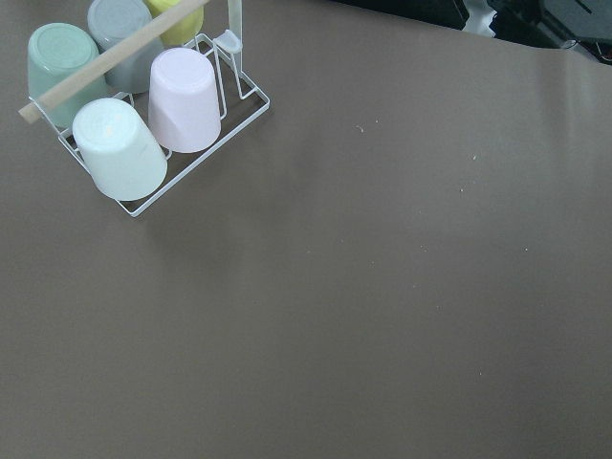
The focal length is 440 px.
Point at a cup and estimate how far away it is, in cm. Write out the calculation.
Position in the image: (126, 163)
Edges: (96, 102), (143, 196)
Apparent size = √((143 − 96)² + (196 − 102)²) = 105 px
True size ≈ 10.1 cm
Distance = focal length × true size ÷ apparent size = 440 × 10.1 ÷ 105 = 42.3 cm
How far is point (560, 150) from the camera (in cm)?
64.9
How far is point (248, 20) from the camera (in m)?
0.623
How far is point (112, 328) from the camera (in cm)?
50.3
